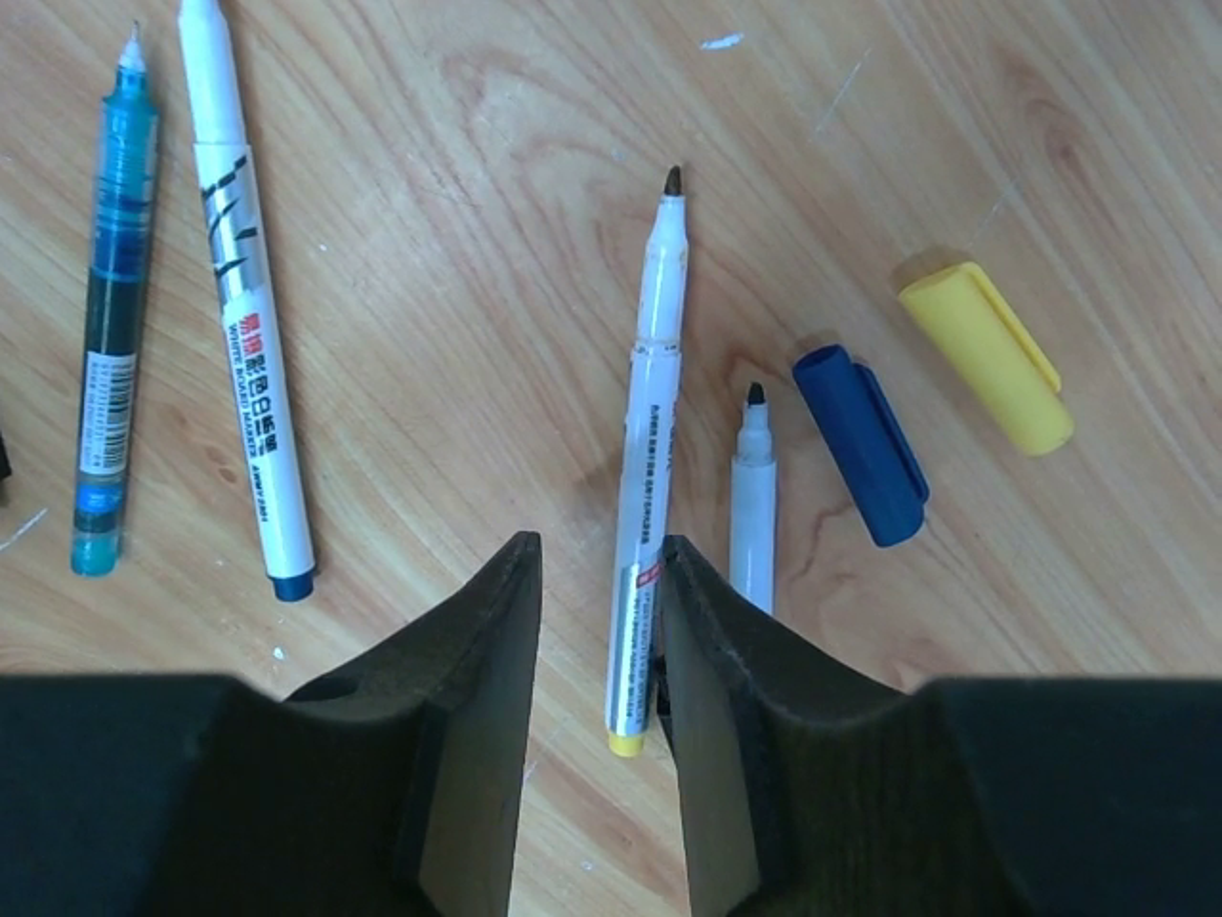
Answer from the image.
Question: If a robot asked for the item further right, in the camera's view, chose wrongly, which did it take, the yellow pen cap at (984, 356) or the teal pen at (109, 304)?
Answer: The teal pen.

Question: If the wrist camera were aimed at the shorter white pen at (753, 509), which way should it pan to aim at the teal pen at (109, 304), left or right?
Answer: Left.

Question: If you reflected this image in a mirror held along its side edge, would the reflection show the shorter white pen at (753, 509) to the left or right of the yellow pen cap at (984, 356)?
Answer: Right.

